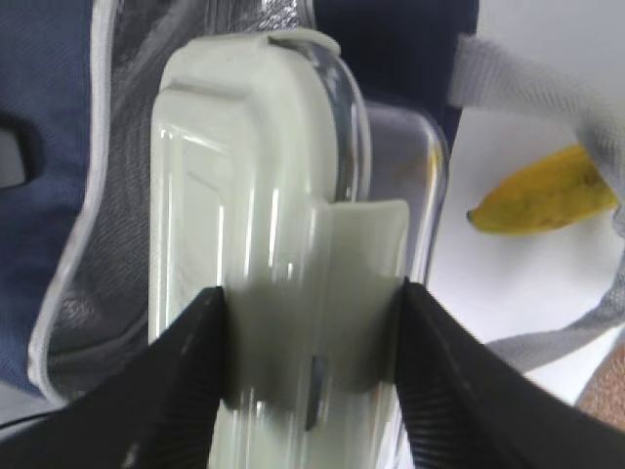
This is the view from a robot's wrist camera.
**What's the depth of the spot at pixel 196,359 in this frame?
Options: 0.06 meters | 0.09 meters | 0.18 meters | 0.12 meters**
0.09 meters

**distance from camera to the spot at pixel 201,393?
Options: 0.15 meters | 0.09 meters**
0.09 meters

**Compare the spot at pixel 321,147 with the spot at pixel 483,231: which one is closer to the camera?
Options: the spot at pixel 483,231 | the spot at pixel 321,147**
the spot at pixel 321,147

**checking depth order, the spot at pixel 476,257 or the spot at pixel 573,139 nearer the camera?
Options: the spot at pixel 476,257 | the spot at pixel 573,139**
the spot at pixel 573,139

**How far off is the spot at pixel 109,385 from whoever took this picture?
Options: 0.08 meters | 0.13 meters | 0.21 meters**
0.08 meters

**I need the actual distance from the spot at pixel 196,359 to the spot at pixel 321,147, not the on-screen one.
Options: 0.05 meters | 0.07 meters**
0.05 meters

